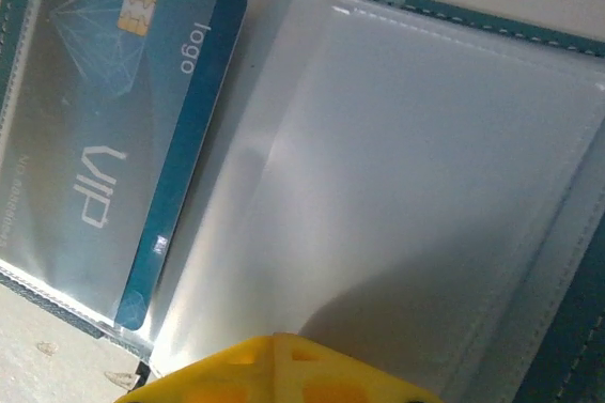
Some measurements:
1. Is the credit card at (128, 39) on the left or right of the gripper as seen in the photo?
left
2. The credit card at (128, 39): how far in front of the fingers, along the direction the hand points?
~4.0 cm
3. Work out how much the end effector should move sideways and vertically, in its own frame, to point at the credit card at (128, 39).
3.4 cm to the left, 6.3 cm up
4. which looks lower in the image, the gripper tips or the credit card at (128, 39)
the gripper tips
